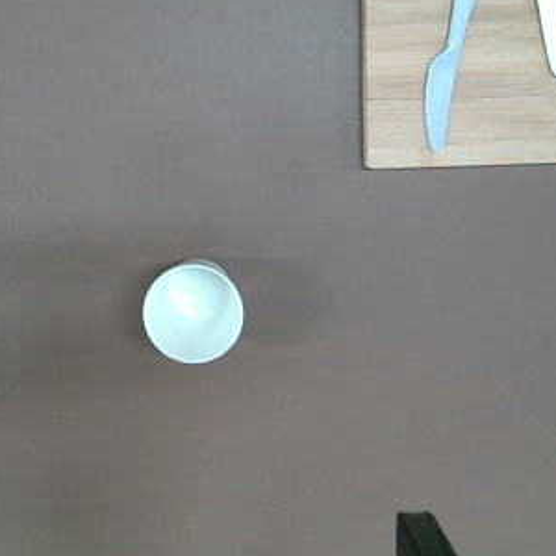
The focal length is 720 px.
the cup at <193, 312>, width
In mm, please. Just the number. 78
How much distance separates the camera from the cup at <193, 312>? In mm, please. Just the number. 589
